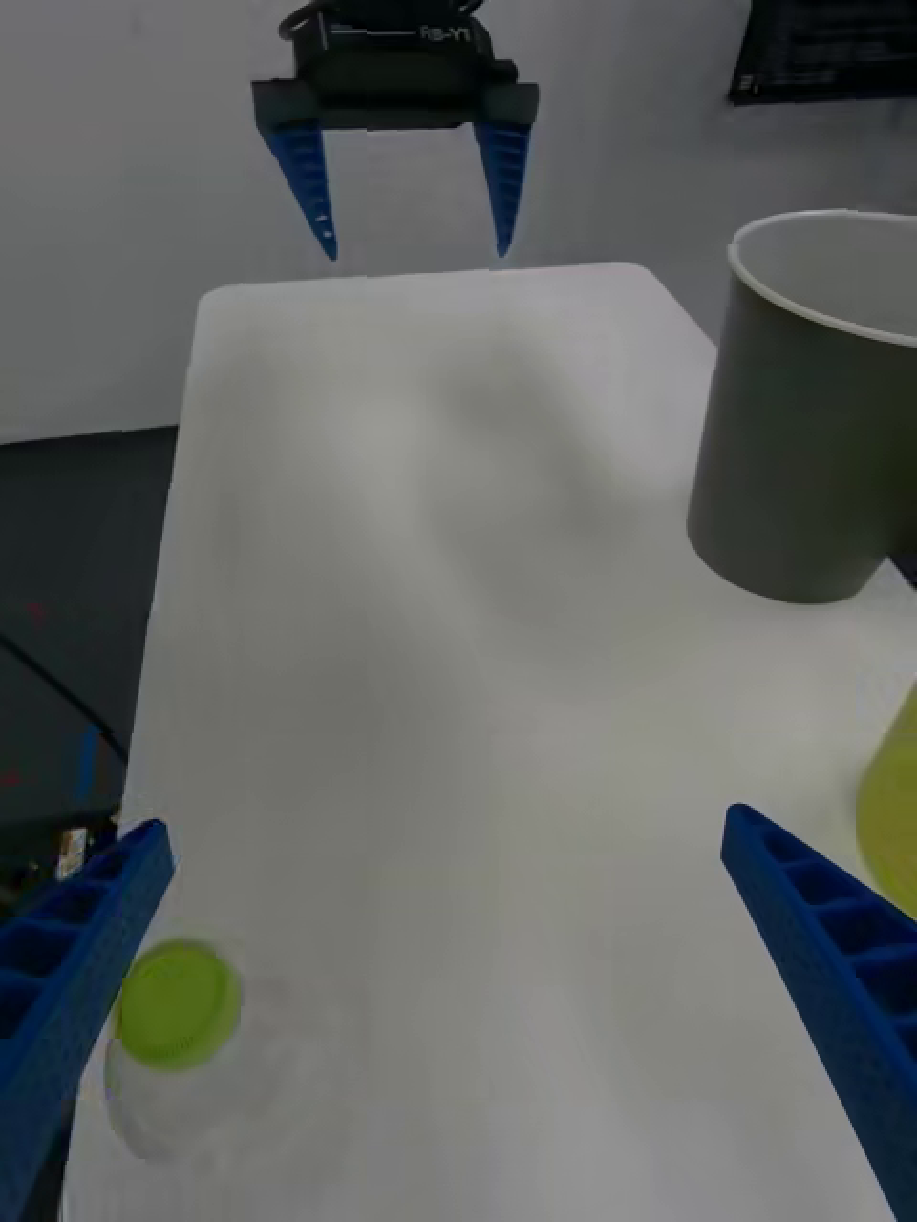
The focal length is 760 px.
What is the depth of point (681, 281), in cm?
199.8
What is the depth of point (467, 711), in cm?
51.3
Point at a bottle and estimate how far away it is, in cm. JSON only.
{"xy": [887, 804], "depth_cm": 41.8}
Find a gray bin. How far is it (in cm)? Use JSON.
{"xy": [810, 434], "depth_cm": 47.8}
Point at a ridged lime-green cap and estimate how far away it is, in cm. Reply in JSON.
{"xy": [170, 1003], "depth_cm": 19.6}
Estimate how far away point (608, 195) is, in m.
1.80
